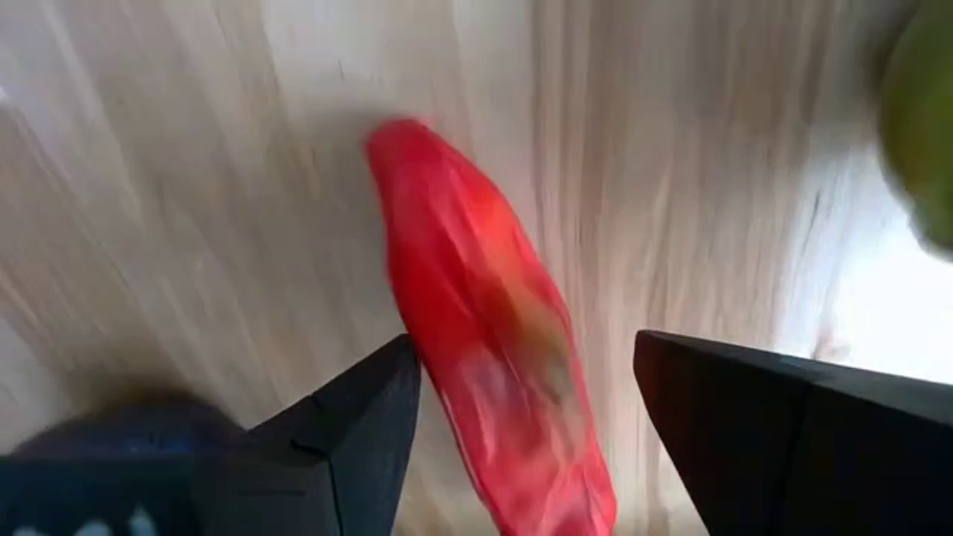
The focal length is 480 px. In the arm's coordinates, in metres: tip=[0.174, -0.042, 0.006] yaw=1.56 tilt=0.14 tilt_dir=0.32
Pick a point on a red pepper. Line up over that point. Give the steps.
Red pepper: at (481, 305)
Going straight down, the gripper lands at: (529, 350)
Error right in the image ≈ -0.011 m
Error up in the image ≈ 0.015 m
Image right, in the arm's axes = (cos(yaw), sin(yaw)) = (cos(1.56), sin(1.56)) = (0.011, 1.000)
Image up, in the arm's axes = (-sin(yaw), cos(yaw)) = (-1.000, 0.011)
Move = error right · image right + error up · image up = -0.011 · (0.011, 1.000) + 0.015 · (-1.000, 0.011) = (-0.015, -0.011) m
Goal = tip + move = (0.174, -0.042) + (-0.015, -0.011) = (0.159, -0.053) m
Distance to move = √((-0.015)² + (-0.011)²) = 0.019 m
Lined up to begin with (within 0.02 m)? 0.019 < 0.02, so yes
